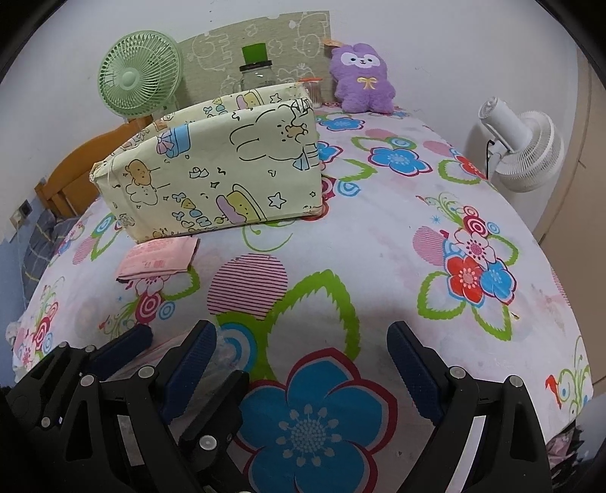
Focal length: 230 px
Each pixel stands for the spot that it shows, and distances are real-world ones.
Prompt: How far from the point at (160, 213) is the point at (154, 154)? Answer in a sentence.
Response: The point at (154, 154) and the point at (160, 213) are 5.7 centimetres apart.

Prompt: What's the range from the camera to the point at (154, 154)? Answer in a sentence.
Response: The camera sees the point at (154, 154) at a depth of 13.0 centimetres.

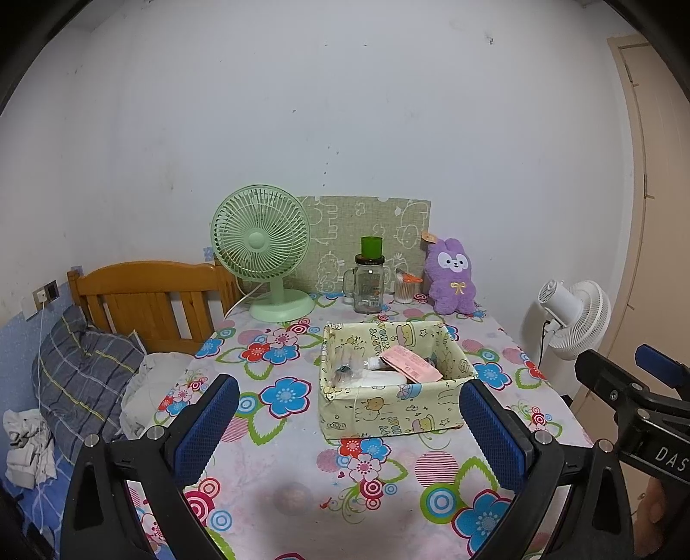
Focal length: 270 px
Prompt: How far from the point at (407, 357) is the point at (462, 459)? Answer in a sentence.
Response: The point at (462, 459) and the point at (407, 357) are 16.9 centimetres apart.

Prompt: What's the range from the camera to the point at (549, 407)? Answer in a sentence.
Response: The camera sees the point at (549, 407) at a depth of 33.1 centimetres.

